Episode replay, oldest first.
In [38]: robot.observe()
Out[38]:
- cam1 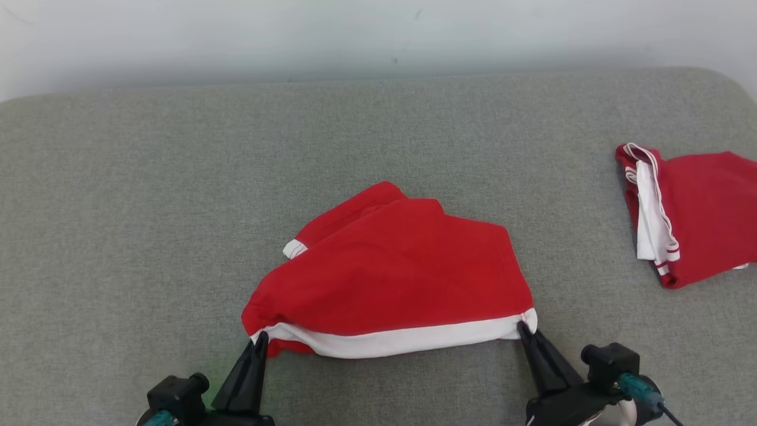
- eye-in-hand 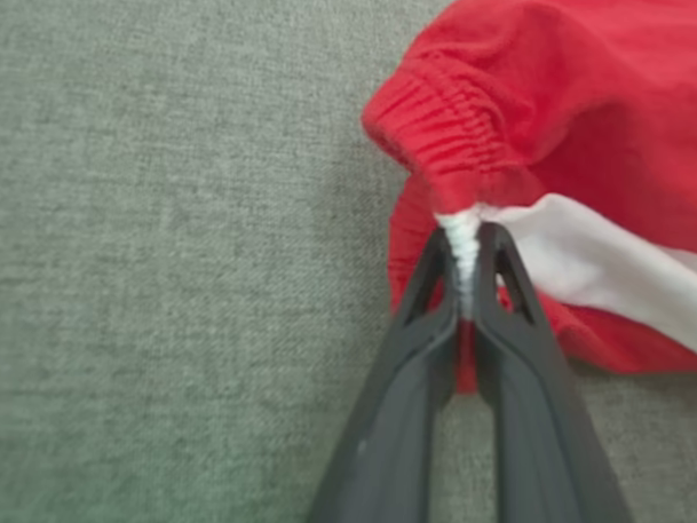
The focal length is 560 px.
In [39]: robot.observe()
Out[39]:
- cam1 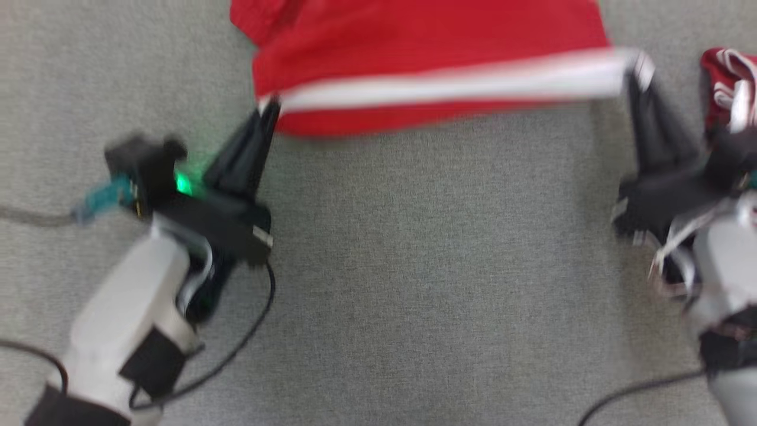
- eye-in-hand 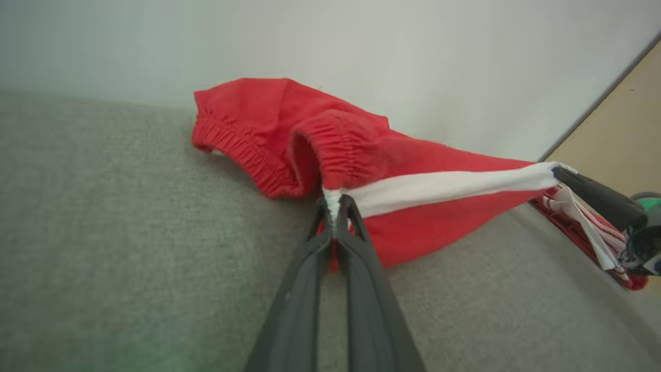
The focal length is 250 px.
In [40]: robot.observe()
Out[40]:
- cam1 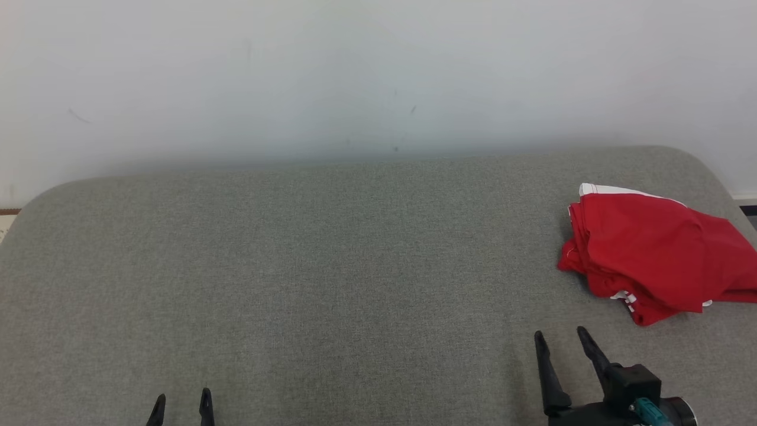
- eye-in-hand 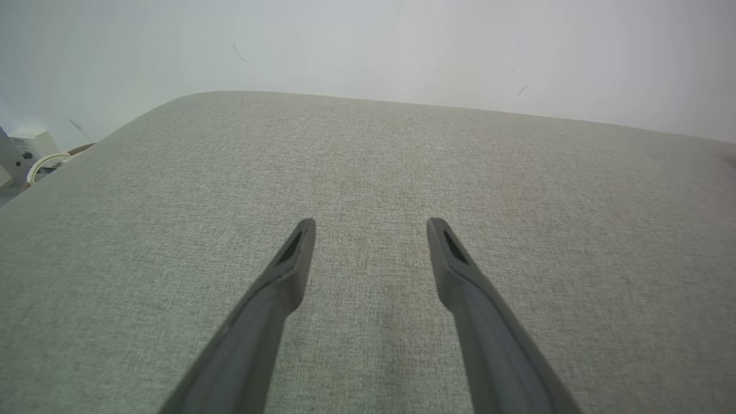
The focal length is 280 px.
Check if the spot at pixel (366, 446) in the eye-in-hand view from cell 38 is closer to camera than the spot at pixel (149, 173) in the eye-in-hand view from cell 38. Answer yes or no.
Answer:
Yes.
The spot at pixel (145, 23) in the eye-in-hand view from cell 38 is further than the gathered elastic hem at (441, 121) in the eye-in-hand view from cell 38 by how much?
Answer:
4.3 cm.
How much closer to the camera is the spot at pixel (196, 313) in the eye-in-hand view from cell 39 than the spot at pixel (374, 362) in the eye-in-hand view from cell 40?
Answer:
5.7 cm.
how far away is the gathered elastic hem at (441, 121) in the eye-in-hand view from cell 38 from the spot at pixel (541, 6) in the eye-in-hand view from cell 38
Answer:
3.5 cm.
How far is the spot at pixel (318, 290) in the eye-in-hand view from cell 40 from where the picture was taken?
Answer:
16.2 cm.
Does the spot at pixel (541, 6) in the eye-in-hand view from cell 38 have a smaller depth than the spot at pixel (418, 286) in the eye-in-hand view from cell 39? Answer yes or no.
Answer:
Yes.
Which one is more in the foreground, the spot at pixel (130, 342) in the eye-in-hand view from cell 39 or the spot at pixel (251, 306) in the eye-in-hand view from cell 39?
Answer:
The spot at pixel (130, 342) in the eye-in-hand view from cell 39.
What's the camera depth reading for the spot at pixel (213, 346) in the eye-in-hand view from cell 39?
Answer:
7.5 cm.
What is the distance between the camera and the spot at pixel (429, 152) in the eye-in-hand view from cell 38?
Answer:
10.0 cm.
